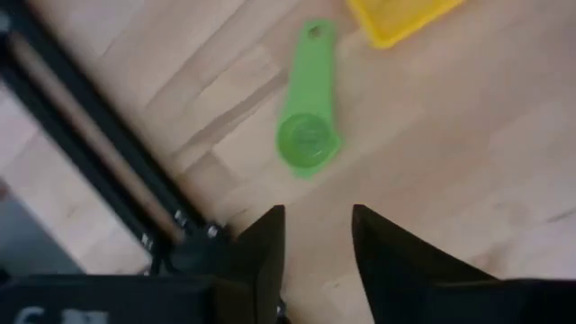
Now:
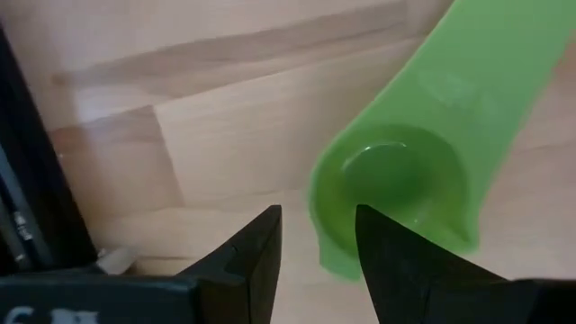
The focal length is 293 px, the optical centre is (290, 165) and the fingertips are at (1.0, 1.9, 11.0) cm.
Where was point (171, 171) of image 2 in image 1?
[228, 172]
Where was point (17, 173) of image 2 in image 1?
[169, 198]
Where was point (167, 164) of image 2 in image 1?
[225, 170]
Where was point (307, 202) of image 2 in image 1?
[282, 159]
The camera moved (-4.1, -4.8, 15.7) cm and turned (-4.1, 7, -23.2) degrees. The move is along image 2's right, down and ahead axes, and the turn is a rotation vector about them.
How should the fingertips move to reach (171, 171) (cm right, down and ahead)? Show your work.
Match in image 1: (228, 172)
Lens distortion: small
Without the rotation = (228, 172) rotated by (4.1, -7, 23.2) degrees = (197, 118)
Shift in y = 118 − 171 = -53 px
Pixels from centre = 118 − 165 = -47 px
Depth = (focal length × move down − pixels from centre × move ahead) ÷ shift = (293 × (-4.8) − (-47) × 15.7) ÷ (-53) = (-1406.4 − (-737.9)) ÷ (-53) = -668.5 ÷ (-53) = 12.6 cm
Right of the camera = (x − centre x) × depth ÷ focal length = (171 − 290) × 12.6 ÷ 293 = -5.1 cm
Down from the camera = (y − centre y) × depth ÷ focal length = (171 − 165) × 12.6 ÷ 293 = 0.3 cm
From the fingertips = (right, down, depth) − fingertips = (-5.1, 0.3, 12.6) − (1.0, 1.9, 11.0) = (-6.1, -1.6, 1.6) cm
Would the fingertips close on that exact spot? no
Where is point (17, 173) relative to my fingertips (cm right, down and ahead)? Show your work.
Match in image 1: (169, 198)
Lens distortion: small
Without the rotation = (169, 198) rotated by (4.1, -7, 23.2) degrees = (126, 118)
Shift in x = 126 − 17 = 109 px
Pixels from centre = 126 − 290 = -164 px
Depth = (focal length × move right − pixels from centre × move ahead) ÷ shift = (293 × (-4.1) − (-164) × 15.7) ÷ 109 = (-1201.3 − (-2574.8)) ÷ 109 = 1373.5 ÷ 109 = 12.6 cm
Right of the camera ≈ -11.9 cm
Down from the camera ≈ 0.4 cm
From the fingertips = (right, down, depth) − fingertips = (-11.9, 0.4, 12.6) − (1.0, 1.9, 11.0) = (-12.9, -1.5, 1.6) cm
Would the fingertips close on that exact spot? no
